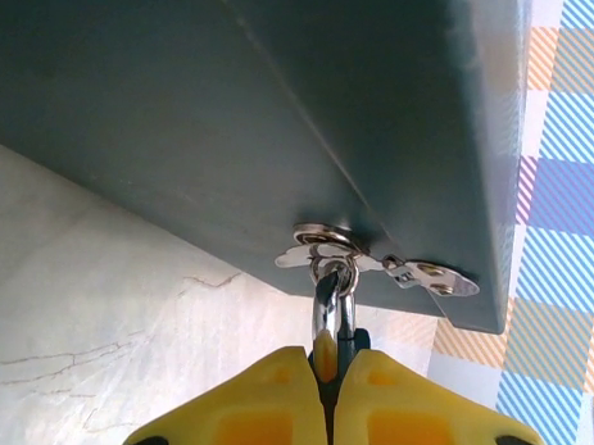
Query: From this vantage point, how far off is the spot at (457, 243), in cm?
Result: 8.1 cm.
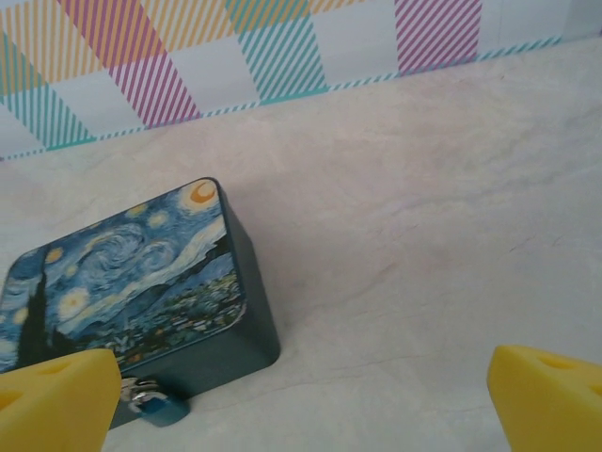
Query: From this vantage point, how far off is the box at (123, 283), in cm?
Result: 23.8 cm.
